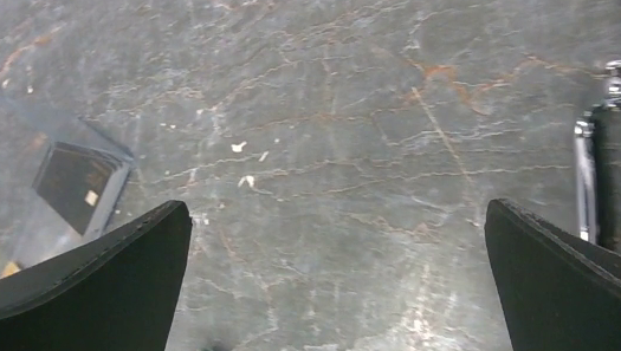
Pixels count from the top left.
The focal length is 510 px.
**Question:** Where along the depth axis is the surface at (x=354, y=47), counting from the camera? Give it in centimeters. Answer in JSON.
**Answer:** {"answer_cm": 29.4}

**Question:** Where along the depth axis is the surface at (x=383, y=301), counting from the camera? Give it in centimeters. Answer in JSON.
**Answer:** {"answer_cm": 26.1}

**Question:** Where along the depth axis is the surface at (x=262, y=151), counting from the camera? Give it in centimeters. Answer in JSON.
**Answer:** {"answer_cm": 32.0}

**Question:** Where along the depth axis is the surface at (x=110, y=96), counting from the camera? Give it in centimeters. Answer in JSON.
**Answer:** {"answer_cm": 41.5}

**Question:** Where along the depth axis is the surface at (x=563, y=79), counting from the camera? Give it in centimeters. Answer in JSON.
**Answer:** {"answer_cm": 22.8}

